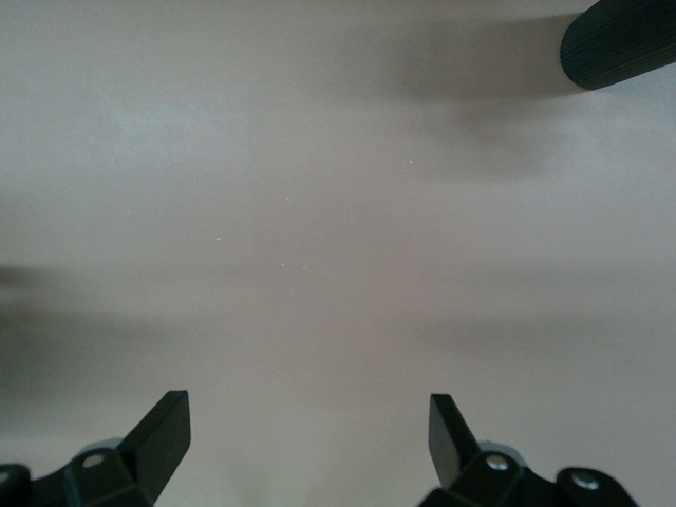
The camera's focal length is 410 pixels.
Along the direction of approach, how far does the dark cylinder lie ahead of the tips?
About 25.1 centimetres.
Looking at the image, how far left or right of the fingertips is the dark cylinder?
For the dark cylinder: 28.4 centimetres to the right.
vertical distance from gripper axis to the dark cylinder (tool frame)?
23.9 centimetres up relative to the gripper axis.
